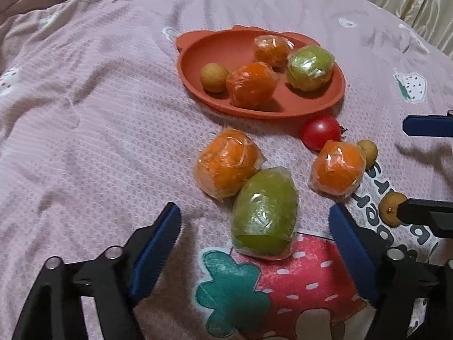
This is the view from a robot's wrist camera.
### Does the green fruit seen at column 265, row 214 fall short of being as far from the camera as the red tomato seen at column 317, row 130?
yes

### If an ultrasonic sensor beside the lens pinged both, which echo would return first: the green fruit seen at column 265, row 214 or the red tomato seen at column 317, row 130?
the green fruit

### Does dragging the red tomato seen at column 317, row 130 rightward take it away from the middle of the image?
yes

